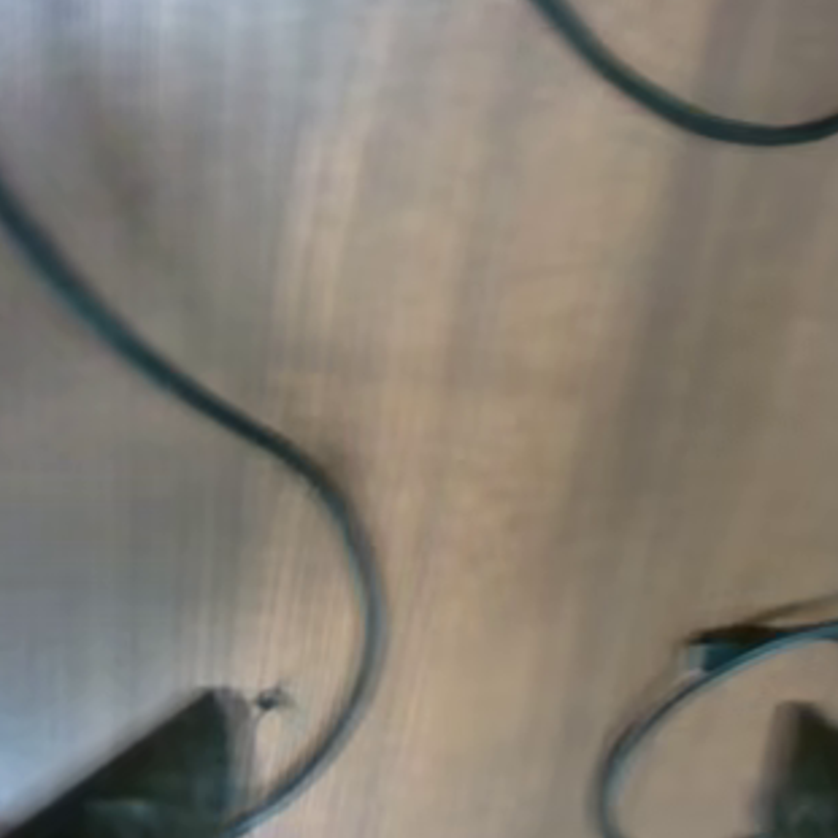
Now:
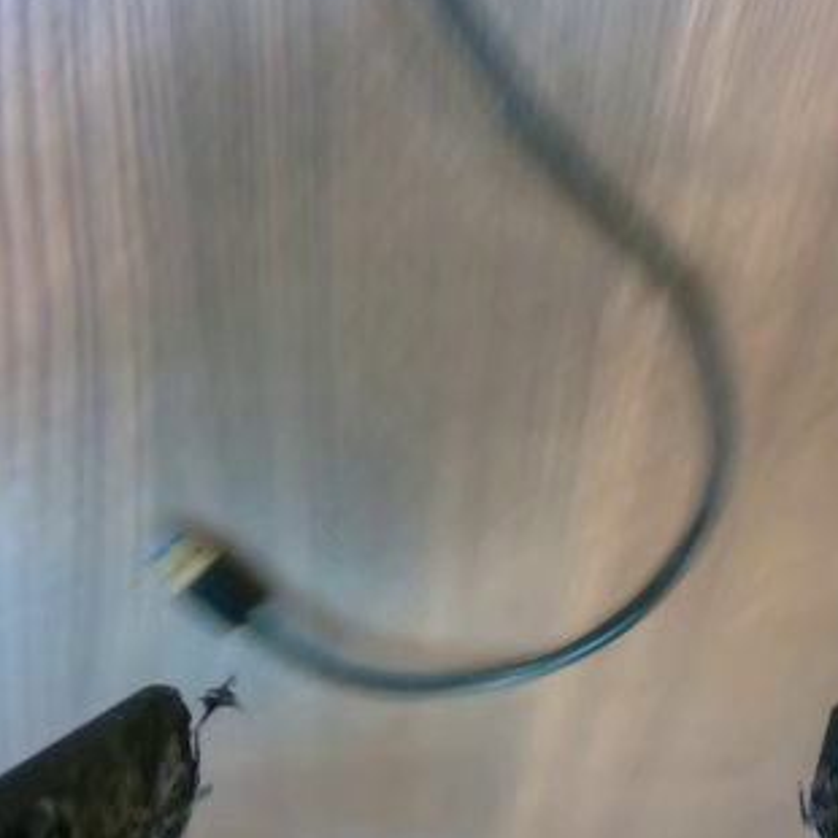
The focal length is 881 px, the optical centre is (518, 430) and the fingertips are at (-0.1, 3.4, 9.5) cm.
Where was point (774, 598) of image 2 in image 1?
[444, 739]
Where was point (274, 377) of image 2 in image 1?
out of view
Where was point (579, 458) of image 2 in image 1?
[236, 624]
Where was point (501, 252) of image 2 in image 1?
[135, 443]
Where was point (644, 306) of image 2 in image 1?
[284, 488]
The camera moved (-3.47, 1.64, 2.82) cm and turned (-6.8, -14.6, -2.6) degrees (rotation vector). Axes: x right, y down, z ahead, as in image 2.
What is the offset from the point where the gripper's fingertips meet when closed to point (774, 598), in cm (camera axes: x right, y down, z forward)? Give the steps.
Same point in image 1: (444, 739)
Lens distortion: small
Corrected for the turn = (444, 739) rotated by (6.8, 14.6, 2.6) degrees = (658, 629)
Parallax in x = 658 - 774 = -116 px
Pixels from centre = 658 - 518 = 140 px
Depth = (focal length × move right - pixels from centre × move ahead) / parallax = (881 × (-3.47) - 140 × 2.82) / (-116) = (-3057.07 - 394.8) / (-116) = -3451.87 / (-116) = 29.8 cm
Right of the camera = (x - centre x) × depth / focal length = (774 - 518) × 29.8 / 881 = 8.7 cm
Down from the camera = (y - centre y) × depth / focal length = (598 - 430) × 29.8 / 881 = 5.7 cm
Offset = (right, down, depth) - fingertips = (8.7, 5.7, 29.8) - (-0.1, 3.4, 9.5) = (8.8, 2.3, 20.3) cm
Is that point where the fingertips would close? no
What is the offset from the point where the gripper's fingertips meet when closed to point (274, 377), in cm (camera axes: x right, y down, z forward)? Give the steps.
Same point in image 1: out of view, so can't triangulate
Depth ≈ 22.6 cm
Right of the camera = (x - centre x) × depth / focal length = (274 - 518) × 22.6 / 881 = -6.3 cm
Down from the camera = (y - centre y) × depth / focal length = (377 - 430) × 22.6 / 881 = -1.4 cm
Offset = (right, down, depth) - fingertips = (-6.3, -1.4, 22.6) - (-0.1, 3.4, 9.5) = (-6.2, -4.8, 13.1) cm
Is that point where the fingertips would close? no
